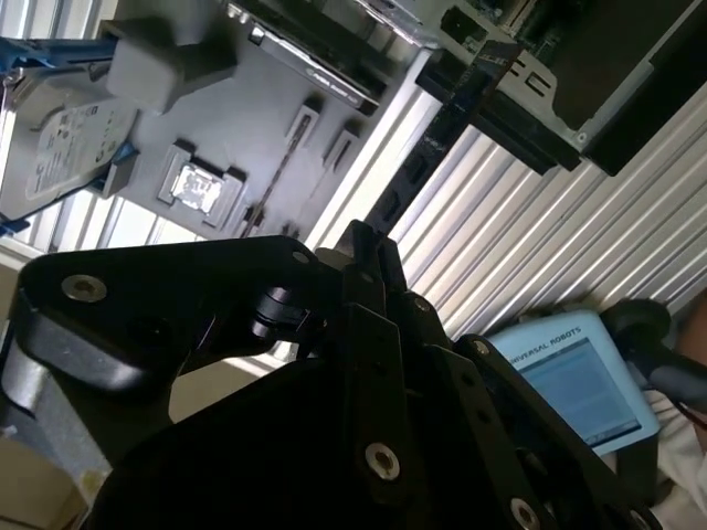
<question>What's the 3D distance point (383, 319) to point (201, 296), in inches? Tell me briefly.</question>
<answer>About 1.5in apart.</answer>
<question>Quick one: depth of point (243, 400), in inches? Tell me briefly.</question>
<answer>Depth: 2.9in.</answer>
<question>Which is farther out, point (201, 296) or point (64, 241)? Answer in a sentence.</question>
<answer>It would be point (64, 241).</answer>
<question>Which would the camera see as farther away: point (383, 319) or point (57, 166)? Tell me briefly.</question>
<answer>Point (57, 166), I'd say.</answer>
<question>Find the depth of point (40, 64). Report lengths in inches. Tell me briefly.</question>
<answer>Looks like 8.5in.</answer>
